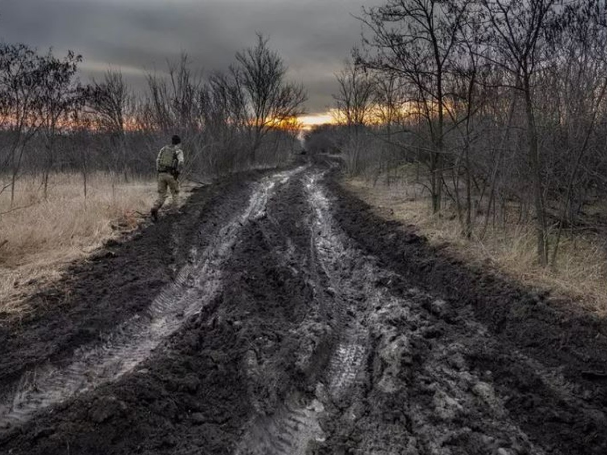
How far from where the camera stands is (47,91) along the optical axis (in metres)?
11.8

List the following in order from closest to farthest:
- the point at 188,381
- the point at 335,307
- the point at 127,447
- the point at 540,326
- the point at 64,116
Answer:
the point at 127,447 < the point at 188,381 < the point at 540,326 < the point at 335,307 < the point at 64,116

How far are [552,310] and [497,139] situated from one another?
5.95 meters

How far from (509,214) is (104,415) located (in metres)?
10.1

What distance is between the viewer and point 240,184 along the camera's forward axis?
18.6 metres

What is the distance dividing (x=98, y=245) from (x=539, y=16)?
8097mm

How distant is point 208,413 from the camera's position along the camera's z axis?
3311 mm

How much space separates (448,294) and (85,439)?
4.74 m

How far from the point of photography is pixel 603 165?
356 inches

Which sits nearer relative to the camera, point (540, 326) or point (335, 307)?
point (540, 326)

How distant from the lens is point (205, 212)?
38.0 feet

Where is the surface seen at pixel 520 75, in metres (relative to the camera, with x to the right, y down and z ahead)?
(3.30, -2.32, 6.32)

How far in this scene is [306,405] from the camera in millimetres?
3434

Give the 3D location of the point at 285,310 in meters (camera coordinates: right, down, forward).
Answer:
(-0.24, 1.07, 5.35)

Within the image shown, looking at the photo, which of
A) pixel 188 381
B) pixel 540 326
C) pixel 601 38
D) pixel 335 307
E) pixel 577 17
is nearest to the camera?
pixel 188 381

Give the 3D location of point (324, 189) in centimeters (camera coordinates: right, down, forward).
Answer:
(93, -170, 1831)

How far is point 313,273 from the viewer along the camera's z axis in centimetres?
677

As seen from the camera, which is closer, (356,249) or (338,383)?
(338,383)

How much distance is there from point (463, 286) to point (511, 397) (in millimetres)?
2580

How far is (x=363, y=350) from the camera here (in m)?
4.35

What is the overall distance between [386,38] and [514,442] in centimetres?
931

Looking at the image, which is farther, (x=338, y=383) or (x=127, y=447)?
(x=338, y=383)

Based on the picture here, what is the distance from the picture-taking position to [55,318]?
15.7ft
